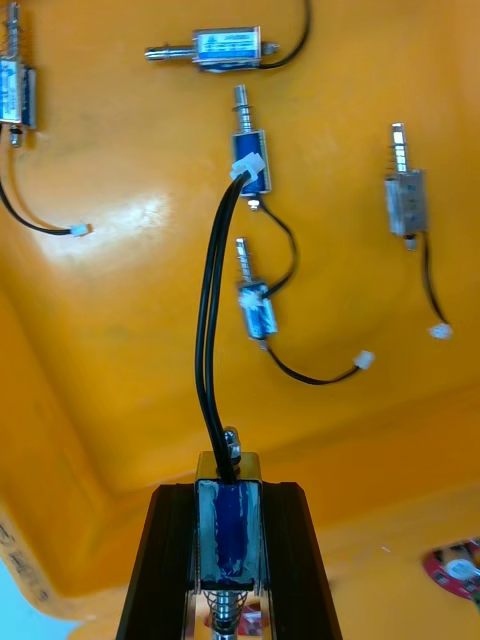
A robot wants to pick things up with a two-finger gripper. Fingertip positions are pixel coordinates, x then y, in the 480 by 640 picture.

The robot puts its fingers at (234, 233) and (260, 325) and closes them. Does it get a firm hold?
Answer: No

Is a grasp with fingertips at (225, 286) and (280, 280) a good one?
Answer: Yes

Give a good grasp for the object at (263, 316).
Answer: [[221, 305], [287, 287]]

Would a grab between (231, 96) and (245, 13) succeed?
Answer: Yes

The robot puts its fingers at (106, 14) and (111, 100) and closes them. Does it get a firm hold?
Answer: No

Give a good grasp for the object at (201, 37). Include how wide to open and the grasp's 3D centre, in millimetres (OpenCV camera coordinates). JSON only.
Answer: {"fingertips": [[212, 12], [214, 97]], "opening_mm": 37, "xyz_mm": [-8, -122, 187]}

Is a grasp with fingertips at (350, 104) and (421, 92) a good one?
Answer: No

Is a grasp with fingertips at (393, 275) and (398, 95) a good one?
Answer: Yes

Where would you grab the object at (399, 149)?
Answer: [[364, 196], [435, 182]]

